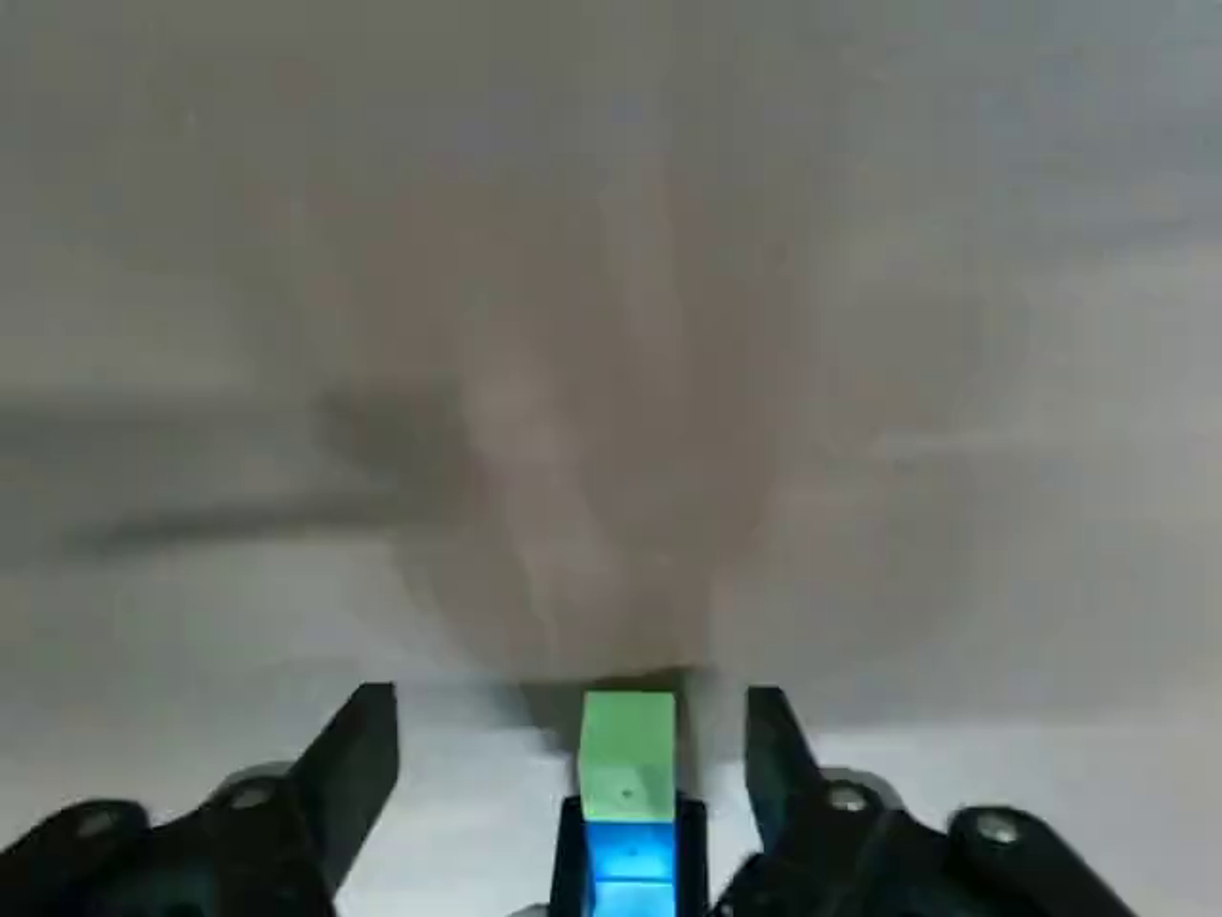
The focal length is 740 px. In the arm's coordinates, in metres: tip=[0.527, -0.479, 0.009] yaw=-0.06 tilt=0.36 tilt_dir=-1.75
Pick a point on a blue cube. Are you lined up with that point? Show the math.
Blue cube: at (631, 891)
Where the gripper would land: (575, 709)
Gap right in the picture ~ 0.013 m
Gap up in the picture ~ -0.033 m
Picture right, in the arm's axes = (cos(yaw), sin(yaw)) = (cos(-0.06), sin(-0.06)) = (0.998, -0.060)
Picture up, in the arm's axes = (-sin(yaw), cos(yaw)) = (0.060, 0.998)
Move = gap right * picture right + gap up * picture up = 0.013 * (0.998, -0.060) + (-0.033) * (0.060, 0.998) = (0.011, -0.034) m
Goal = tip + move = (0.527, -0.479) + (0.011, -0.034) = (0.538, -0.513) m
Distance to move = sqrt(0.011**2 + (-0.034)**2) = 0.036 m
Lined up (within 0.02 m)? 0.036 >= 0.02, so no
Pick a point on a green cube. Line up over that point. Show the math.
Green cube: at (627, 755)
Where the gripper would land: (575, 709)
Gap right in the picture ~ 0.012 m
Gap up in the picture ~ 0.000 m
Picture right, in the arm's axes = (cos(yaw), sin(yaw)) = (cos(-0.06), sin(-0.06)) = (0.998, -0.060)
Picture up, in the arm's axes = (-sin(yaw), cos(yaw)) = (0.060, 0.998)
Move = gap right * picture right + gap up * picture up = 0.012 * (0.998, -0.060) + 0.000 * (0.060, 0.998) = (0.012, -0.001) m
Goal = tip + move = (0.527, -0.479) + (0.012, -0.001) = (0.539, -0.480) m
Distance to move = sqrt(0.012**2 + (-0.001)**2) = 0.012 m
Lined up before moving (within 0.02 m)? 0.012 < 0.02, so yes
